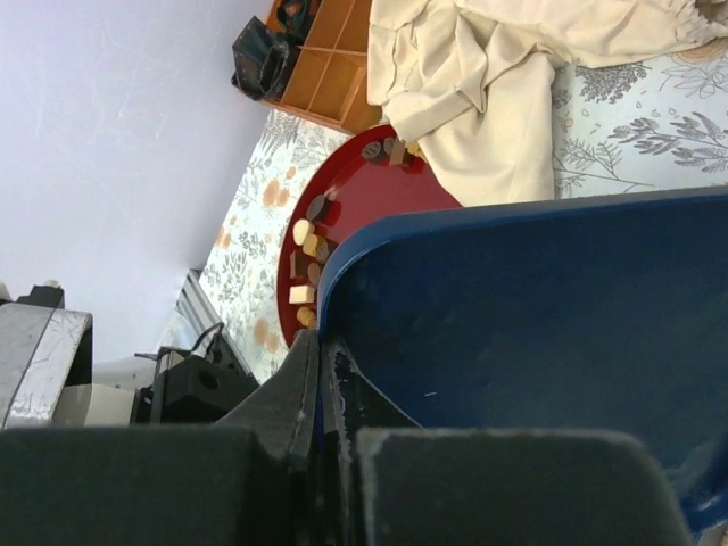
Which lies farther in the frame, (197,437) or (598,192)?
(598,192)

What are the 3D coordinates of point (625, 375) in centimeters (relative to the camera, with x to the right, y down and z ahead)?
(9.6, 3.8, 18.8)

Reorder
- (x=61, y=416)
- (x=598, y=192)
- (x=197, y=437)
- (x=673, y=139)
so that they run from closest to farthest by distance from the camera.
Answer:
(x=197, y=437) → (x=61, y=416) → (x=673, y=139) → (x=598, y=192)

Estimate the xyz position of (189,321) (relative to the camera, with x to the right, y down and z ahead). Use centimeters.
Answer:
(-32.7, 9.0, 89.4)

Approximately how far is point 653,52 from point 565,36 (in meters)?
0.063

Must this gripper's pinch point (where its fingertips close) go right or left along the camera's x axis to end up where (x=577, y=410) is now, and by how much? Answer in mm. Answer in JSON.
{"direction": "right", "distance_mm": 93}

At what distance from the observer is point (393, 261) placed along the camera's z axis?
0.135 meters

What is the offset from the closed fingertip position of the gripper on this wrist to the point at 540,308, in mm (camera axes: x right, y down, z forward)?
(68, -9, 11)

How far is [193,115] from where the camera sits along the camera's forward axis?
81.3 centimetres

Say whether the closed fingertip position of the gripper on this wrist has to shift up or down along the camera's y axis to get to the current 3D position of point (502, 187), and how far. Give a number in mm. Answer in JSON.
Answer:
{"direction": "up", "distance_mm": 90}

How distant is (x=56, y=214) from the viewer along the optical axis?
0.764 meters

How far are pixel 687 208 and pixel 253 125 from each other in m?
0.822

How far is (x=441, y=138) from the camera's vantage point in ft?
1.519

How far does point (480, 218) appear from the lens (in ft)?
0.416

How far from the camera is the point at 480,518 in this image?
0.102 feet

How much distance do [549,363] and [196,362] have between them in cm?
12.4

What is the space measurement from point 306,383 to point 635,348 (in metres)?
0.136

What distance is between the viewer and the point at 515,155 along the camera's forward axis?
405mm

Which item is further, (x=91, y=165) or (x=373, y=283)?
(x=91, y=165)

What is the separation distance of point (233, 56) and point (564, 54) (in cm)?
52.5

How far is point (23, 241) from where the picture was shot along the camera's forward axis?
29.70 inches

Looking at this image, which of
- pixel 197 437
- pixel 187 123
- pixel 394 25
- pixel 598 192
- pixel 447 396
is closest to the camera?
pixel 197 437

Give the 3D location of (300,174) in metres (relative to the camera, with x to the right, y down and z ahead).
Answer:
(-0.094, -0.144, 0.716)

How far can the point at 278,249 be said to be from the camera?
2.346ft

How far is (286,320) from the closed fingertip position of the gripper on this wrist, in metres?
0.481

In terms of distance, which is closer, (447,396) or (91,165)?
(447,396)

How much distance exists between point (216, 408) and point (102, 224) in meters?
0.775
